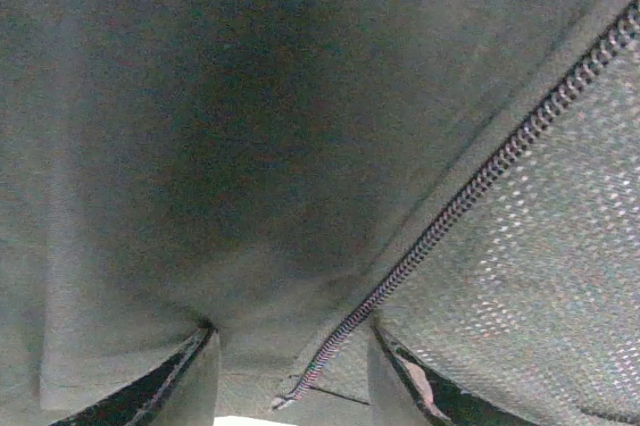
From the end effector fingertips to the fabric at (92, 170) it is 7.4 centimetres.
